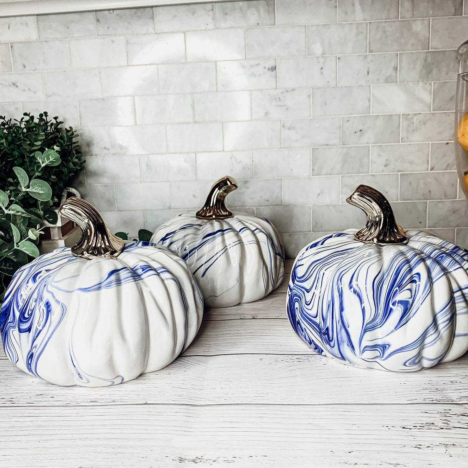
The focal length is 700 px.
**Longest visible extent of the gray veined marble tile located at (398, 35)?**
Best guess, 0.15 m.

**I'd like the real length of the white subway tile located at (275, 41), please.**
Probably 0.15 m.

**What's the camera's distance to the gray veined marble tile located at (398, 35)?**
The depth is 1.76 m.

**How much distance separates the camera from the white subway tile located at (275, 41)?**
It's about 1.78 m away.

